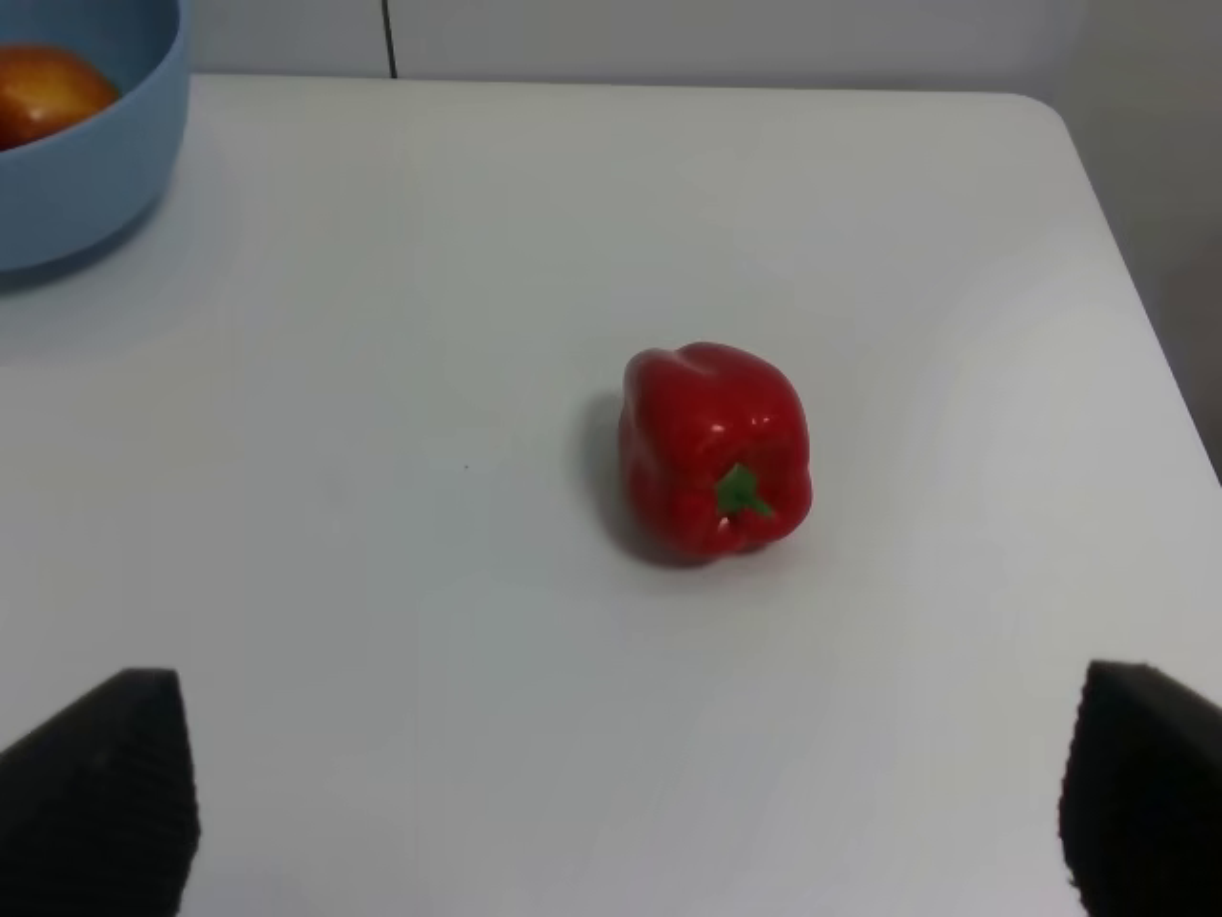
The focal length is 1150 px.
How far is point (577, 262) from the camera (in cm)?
56.3
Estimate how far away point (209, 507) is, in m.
0.466
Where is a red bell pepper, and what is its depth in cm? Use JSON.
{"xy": [716, 453], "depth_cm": 42.0}
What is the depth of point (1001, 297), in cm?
55.3
